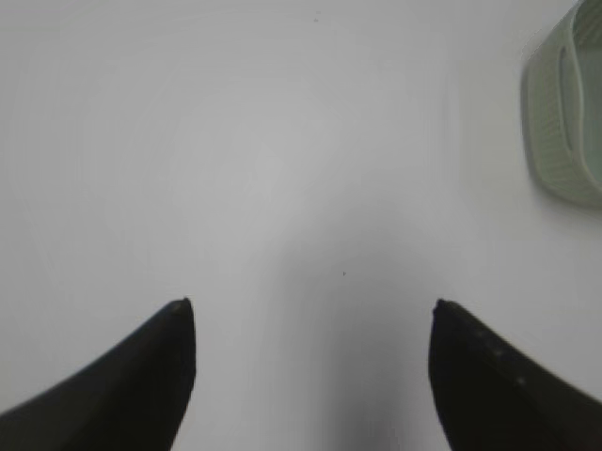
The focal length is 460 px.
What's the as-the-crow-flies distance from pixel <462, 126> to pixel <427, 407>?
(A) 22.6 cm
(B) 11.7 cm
(A)
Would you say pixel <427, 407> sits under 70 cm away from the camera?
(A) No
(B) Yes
(B)
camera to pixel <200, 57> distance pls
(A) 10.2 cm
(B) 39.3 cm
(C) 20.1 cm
(B)
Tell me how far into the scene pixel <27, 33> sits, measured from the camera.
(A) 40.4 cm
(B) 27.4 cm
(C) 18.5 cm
(A)
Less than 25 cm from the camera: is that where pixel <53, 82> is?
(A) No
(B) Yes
(A)
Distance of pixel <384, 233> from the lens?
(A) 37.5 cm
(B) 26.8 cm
(A)
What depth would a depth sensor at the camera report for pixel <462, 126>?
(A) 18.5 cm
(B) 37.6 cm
(B)
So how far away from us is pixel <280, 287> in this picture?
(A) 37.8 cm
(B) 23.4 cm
(A)
